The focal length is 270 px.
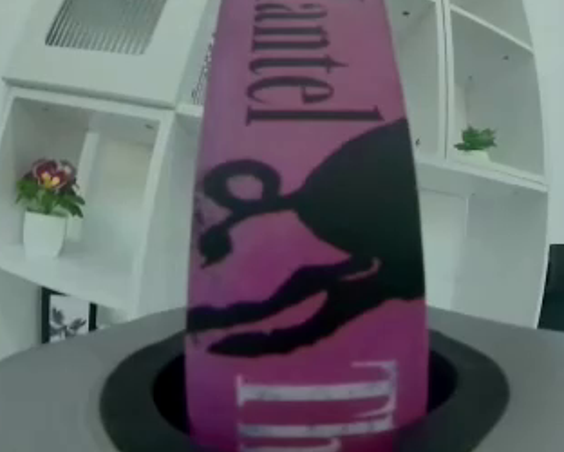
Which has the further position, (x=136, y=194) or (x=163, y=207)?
(x=136, y=194)

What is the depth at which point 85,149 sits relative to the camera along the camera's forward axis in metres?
0.56

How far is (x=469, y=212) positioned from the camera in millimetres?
634

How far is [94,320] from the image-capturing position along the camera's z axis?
1.716 feet

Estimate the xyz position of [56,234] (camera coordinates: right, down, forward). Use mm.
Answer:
(-352, 29, 371)

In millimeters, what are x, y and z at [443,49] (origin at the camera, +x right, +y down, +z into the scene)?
(281, -291, 358)

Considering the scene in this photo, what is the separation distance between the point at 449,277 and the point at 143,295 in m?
0.69

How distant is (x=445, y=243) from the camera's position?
652 millimetres

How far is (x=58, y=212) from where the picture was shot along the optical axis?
0.37m

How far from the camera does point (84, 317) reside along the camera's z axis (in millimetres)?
509

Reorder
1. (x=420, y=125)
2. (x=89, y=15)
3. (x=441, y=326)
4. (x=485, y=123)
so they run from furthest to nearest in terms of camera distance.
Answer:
(x=485, y=123) > (x=420, y=125) > (x=89, y=15) > (x=441, y=326)

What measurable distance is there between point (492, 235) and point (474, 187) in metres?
0.16

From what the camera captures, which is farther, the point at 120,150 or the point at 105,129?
the point at 120,150

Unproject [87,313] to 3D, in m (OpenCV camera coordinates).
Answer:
(-0.399, 0.198, 0.514)

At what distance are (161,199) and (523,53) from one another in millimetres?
776

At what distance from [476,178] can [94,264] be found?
660 millimetres

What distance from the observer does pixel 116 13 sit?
0.28 meters

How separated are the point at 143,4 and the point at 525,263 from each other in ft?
2.74

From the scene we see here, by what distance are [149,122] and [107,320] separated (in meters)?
0.45

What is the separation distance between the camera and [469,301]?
61.8 centimetres

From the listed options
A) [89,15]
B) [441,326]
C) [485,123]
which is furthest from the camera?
[485,123]

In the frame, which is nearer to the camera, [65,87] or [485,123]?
[65,87]

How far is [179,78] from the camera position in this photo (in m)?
0.30
